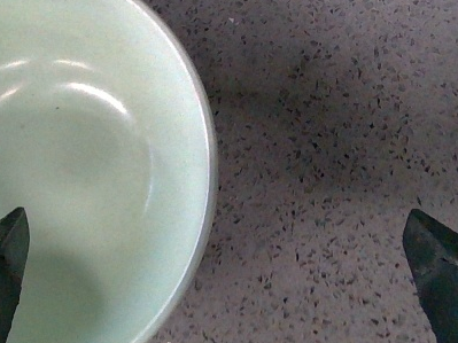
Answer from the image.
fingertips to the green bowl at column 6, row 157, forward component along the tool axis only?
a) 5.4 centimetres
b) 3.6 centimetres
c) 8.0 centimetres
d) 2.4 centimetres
c)
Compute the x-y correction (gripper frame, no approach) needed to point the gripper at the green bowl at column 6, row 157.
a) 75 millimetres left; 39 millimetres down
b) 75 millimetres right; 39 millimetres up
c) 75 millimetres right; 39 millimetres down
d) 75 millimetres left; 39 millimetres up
a)
